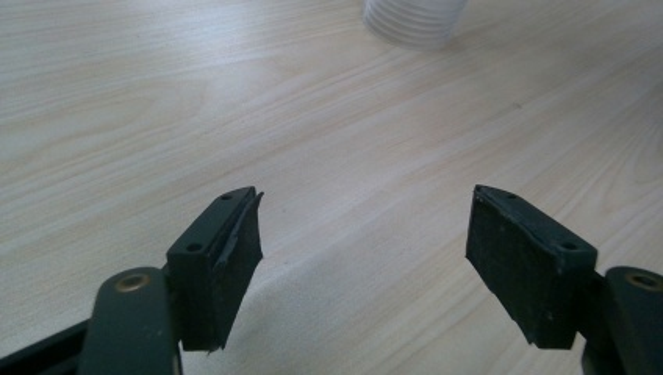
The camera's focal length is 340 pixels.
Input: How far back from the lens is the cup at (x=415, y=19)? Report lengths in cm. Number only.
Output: 22.3
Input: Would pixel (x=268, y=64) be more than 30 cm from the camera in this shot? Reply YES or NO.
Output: NO
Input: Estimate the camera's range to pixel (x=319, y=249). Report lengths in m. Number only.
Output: 0.145
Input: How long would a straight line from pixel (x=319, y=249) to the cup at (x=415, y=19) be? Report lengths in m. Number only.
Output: 0.170
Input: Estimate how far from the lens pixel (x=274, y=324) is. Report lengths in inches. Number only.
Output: 5.0
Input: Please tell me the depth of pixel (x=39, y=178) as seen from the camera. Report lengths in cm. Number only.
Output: 14.1
